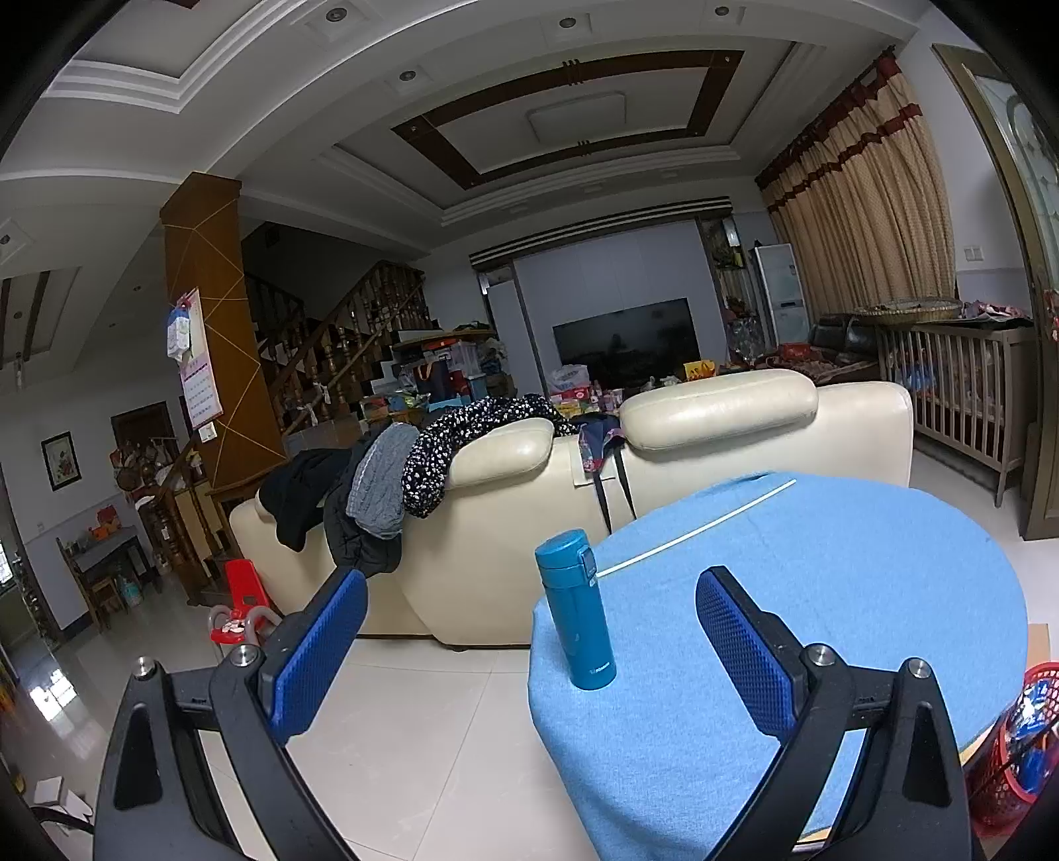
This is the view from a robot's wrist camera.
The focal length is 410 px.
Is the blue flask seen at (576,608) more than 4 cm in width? yes
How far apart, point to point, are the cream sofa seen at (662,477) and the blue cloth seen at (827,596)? 549 mm
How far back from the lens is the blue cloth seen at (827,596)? 469 mm
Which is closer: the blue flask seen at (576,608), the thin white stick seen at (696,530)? the blue flask
